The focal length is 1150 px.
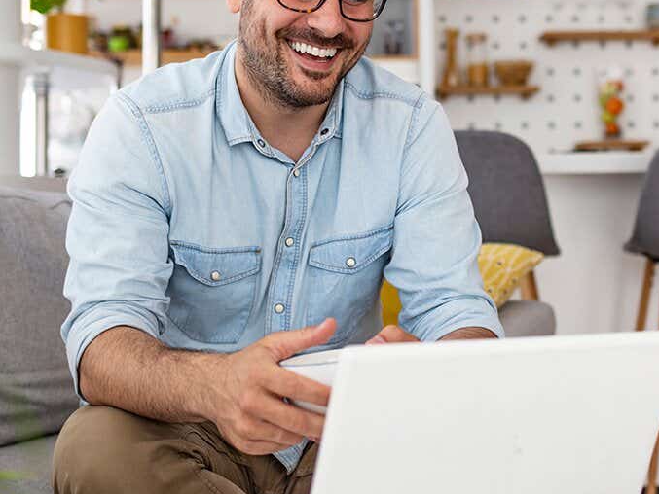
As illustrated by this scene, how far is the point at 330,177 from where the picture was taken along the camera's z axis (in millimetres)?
1588

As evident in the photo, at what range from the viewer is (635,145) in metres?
5.31

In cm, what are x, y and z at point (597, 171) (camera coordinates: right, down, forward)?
(73, -21, 312)

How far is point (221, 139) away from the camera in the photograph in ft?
5.07

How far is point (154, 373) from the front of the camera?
1.23m

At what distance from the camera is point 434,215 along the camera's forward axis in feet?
5.16

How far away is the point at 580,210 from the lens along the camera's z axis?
129 inches

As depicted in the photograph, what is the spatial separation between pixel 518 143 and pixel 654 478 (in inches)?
37.5

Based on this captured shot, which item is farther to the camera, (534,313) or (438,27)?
(438,27)

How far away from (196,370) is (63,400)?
75cm

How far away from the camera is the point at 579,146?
5266 mm

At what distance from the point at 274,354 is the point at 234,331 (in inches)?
22.5

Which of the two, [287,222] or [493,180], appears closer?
[287,222]

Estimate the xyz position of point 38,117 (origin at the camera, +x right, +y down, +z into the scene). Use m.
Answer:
(-0.77, -0.35, 3.10)

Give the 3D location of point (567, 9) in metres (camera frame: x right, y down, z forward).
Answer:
(1.17, -1.17, 5.58)

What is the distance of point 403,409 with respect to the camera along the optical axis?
780 mm

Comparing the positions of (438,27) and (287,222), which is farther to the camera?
(438,27)

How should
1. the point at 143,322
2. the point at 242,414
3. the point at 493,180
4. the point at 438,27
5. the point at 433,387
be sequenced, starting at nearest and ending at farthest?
the point at 433,387 → the point at 242,414 → the point at 143,322 → the point at 493,180 → the point at 438,27

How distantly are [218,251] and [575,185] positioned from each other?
1.98 meters

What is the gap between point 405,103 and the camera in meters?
1.63

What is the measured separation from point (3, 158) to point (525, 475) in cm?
201

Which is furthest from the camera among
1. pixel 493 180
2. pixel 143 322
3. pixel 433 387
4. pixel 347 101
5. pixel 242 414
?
pixel 493 180

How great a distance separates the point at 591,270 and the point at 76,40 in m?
1.56
